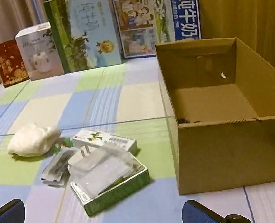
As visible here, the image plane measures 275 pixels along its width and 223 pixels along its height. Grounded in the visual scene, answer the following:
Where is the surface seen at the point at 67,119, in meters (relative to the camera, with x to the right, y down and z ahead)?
(-0.171, 0.019, 0.576)

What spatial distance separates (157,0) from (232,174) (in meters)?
0.606

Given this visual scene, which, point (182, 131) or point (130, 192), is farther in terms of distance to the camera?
point (130, 192)

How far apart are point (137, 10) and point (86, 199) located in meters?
0.629

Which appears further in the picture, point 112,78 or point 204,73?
point 112,78

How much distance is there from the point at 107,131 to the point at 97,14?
409 millimetres

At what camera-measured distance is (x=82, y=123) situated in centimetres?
55.3

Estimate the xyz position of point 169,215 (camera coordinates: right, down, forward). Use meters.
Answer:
(0.050, 0.147, 0.323)

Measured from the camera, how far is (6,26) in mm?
1548

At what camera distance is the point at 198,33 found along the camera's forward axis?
778 mm

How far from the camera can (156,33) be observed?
2.594 ft

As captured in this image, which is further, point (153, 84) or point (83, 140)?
point (153, 84)

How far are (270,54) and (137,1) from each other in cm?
62.3

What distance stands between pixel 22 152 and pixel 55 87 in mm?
336

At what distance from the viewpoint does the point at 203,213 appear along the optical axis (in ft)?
0.336

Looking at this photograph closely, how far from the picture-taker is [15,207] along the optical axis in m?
0.096

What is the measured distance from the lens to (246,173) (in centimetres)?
32.7

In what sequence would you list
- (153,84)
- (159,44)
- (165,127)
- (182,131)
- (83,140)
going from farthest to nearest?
(153,84), (159,44), (165,127), (83,140), (182,131)

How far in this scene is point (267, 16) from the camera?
841 millimetres

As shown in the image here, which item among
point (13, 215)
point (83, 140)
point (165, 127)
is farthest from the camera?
point (165, 127)

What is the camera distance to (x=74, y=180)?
36.7 centimetres

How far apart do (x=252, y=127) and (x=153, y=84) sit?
1.328 ft

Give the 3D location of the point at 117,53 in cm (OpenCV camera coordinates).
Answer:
(-6.4, -19.5, 79.6)
